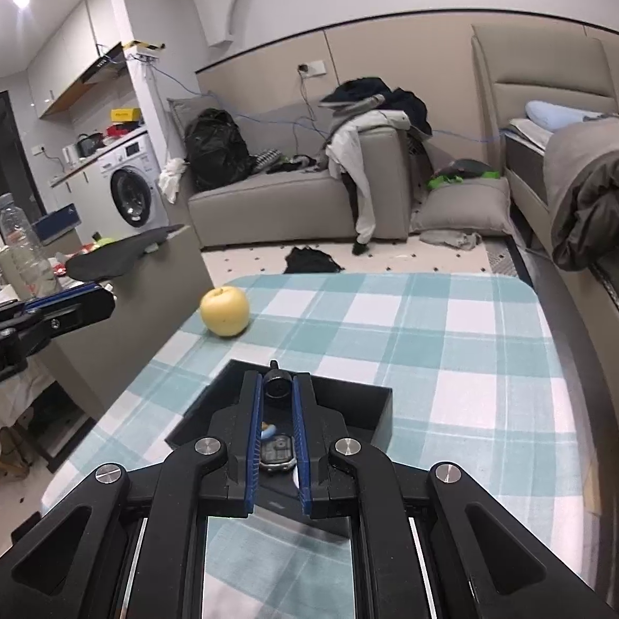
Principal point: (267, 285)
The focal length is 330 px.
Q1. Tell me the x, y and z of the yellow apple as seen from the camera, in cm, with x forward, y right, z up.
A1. (47.2, -7.7, -2.0)

